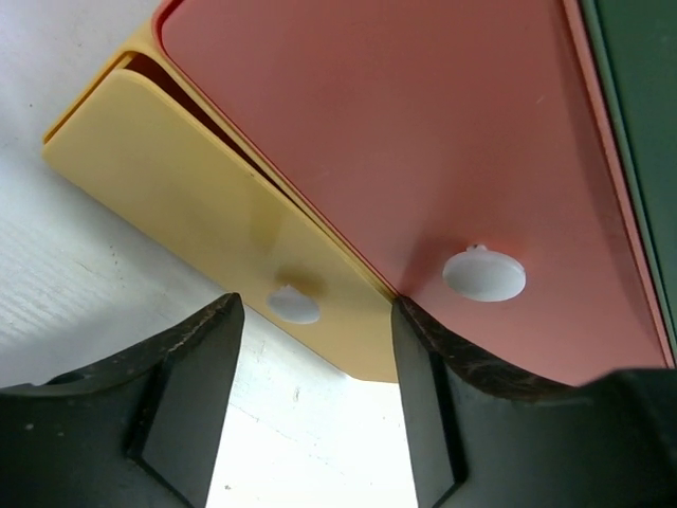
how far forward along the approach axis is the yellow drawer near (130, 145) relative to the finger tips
Something like 1.2 cm.
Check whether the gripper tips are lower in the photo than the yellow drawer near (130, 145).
Yes.
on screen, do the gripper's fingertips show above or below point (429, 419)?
The gripper's fingertips appear above point (429, 419) in the picture.
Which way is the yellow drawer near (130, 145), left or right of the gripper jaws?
Left, no doubt.
